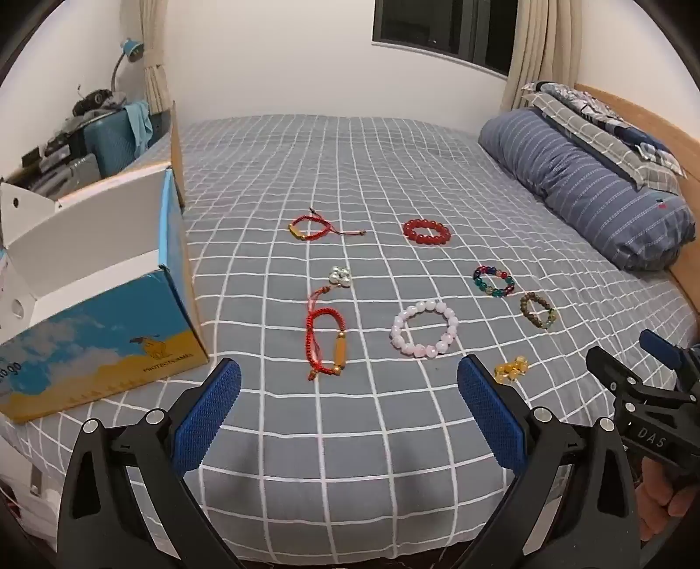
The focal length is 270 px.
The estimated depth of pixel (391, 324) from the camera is 274 millimeters.
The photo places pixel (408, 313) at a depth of 280 millimeters.
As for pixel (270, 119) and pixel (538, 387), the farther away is pixel (270, 119).
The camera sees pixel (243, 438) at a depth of 173 millimeters.
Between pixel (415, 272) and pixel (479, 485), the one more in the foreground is pixel (479, 485).
